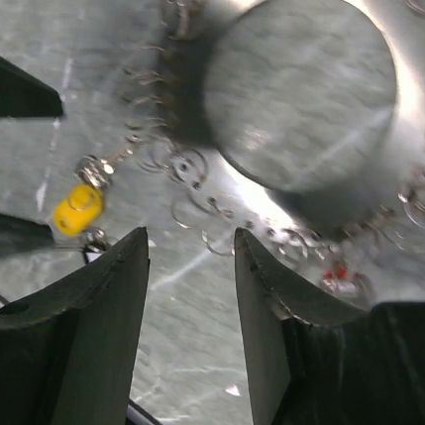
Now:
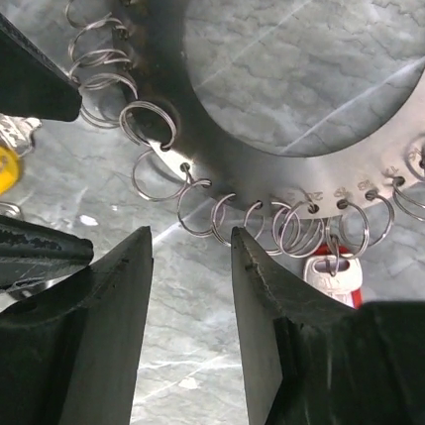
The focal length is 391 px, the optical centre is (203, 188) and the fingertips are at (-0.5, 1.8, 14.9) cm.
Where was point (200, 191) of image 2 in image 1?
[225, 220]
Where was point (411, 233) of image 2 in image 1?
[413, 262]
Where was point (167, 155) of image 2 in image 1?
[199, 191]
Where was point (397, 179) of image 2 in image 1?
[388, 212]
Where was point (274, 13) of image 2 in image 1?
[268, 80]
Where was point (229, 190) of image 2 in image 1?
[247, 219]
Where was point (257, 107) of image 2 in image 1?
[263, 153]
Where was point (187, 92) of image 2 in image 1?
[210, 142]
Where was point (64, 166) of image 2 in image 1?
[131, 201]
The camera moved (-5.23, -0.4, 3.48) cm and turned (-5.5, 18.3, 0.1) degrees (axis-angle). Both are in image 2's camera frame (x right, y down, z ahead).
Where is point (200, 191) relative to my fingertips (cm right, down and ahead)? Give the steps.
Match in image 1: (225, 220)
Lens distortion: small
Corrected for the turn = (225, 220) rotated by (5.5, -18.3, -0.1) degrees = (98, 183)
Shift in x = 98 − 200 = -102 px
Pixels from centre = 98 − 203 = -105 px
Depth = (focal length × move right − pixels from centre × move ahead) / shift = (391 × (-5.23) − (-105) × 3.48) / (-102) = (-2044.93 − (-365.4)) / (-102) = -1679.53 / (-102) = 16.5 cm
Right of the camera = (x − centre x) × depth / focal length = (200 − 203) × 16.5 / 391 = -0.1 cm
Down from the camera = (y − centre y) × depth / focal length = (191 − 188) × 16.5 / 391 = 0.1 cm
From the fingertips = (right, down, depth) − fingertips = (-0.1, 0.1, 16.5) − (-0.5, 1.8, 14.9) = (0.4, -1.7, 1.6) cm
Would the fingertips close on that exact spot? no
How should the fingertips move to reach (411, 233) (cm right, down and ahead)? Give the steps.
Match in image 1: (413, 262)
Lens distortion: small
Corrected for the turn = (413, 262) rotated by (5.5, -18.3, -0.1) degrees = (270, 218)
Shift in x = 270 − 411 = -141 px
Pixels from centre = 270 − 203 = 67 px
Depth = (focal length × move right − pixels from centre × move ahead) / shift = (391 × (-5.23) − 67 × 3.48) / (-141) = (-2044.93 − 233.16) / (-141) = -2278.09 / (-141) = 16.2 cm
Right of the camera = (x − centre x) × depth / focal length = (411 − 203) × 16.2 / 391 = 8.6 cm
Down from the camera = (y − centre y) × depth / focal length = (233 − 188) × 16.2 / 391 = 1.9 cm
From the fingertips = (right, down, depth) − fingertips = (8.6, 1.9, 16.2) − (-0.5, 1.8, 14.9) = (9.1, 0.1, 1.3) cm
Would the fingertips close on that exact spot? no
